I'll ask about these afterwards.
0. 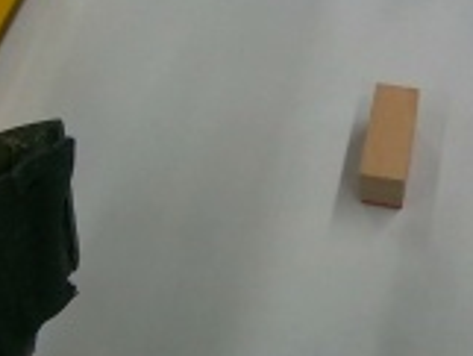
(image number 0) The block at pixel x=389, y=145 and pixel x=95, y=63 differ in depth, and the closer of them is the block at pixel x=389, y=145.
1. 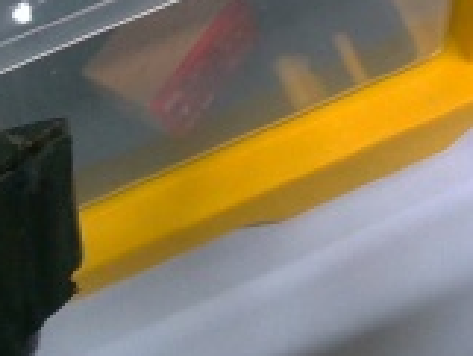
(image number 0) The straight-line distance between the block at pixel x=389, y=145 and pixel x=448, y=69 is 0.06 meters.
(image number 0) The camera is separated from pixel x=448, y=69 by 0.24 meters.
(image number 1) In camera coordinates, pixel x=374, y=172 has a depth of 0.16 meters.
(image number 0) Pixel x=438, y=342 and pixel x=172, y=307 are 0.09 meters apart.
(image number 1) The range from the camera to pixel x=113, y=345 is 0.16 meters.
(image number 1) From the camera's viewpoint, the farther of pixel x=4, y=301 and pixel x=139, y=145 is pixel x=139, y=145.
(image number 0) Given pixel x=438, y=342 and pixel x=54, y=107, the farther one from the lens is pixel x=54, y=107.
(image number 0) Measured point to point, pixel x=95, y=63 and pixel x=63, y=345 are 0.11 meters apart.
